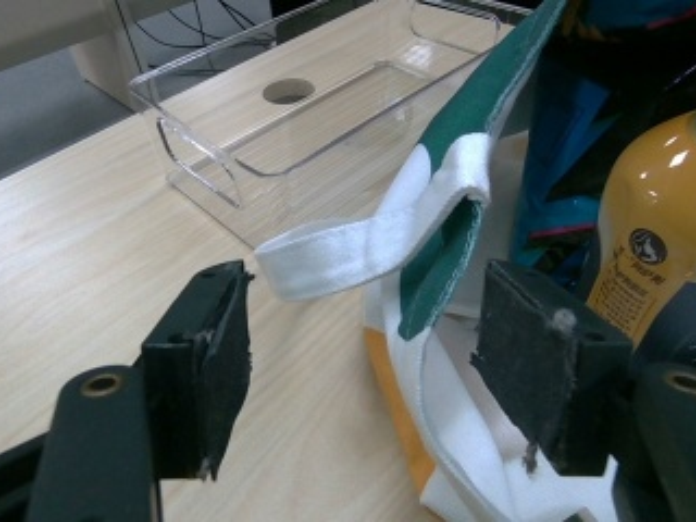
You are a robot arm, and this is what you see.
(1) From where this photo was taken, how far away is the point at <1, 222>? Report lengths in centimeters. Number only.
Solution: 32.9
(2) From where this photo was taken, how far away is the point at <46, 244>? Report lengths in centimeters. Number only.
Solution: 31.2
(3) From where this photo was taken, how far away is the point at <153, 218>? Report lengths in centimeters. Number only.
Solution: 32.7
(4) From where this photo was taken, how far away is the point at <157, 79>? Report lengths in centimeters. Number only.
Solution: 30.8
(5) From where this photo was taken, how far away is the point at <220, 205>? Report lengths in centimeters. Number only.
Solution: 32.4
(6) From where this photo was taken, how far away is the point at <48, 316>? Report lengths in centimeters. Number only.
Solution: 27.0
